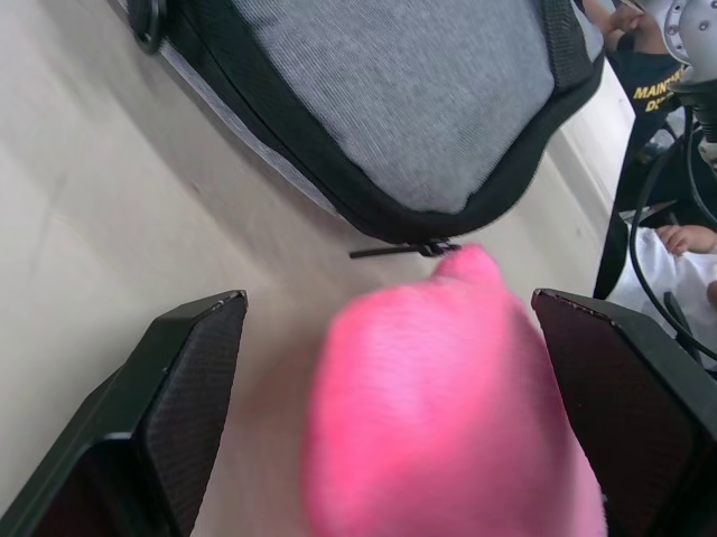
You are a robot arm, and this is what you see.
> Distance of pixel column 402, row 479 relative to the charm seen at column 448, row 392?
About 0.7 inches.
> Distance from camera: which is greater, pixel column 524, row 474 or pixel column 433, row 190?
Pixel column 433, row 190.
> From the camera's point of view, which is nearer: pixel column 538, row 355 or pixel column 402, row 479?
Pixel column 402, row 479.
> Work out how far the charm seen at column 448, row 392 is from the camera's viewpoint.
About 3.3 inches.
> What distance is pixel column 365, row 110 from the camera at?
About 4.6 inches.
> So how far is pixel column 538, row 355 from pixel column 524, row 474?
About 1.1 inches.
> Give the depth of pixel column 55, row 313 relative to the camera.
About 3.6 inches.
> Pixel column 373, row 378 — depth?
About 3.1 inches.
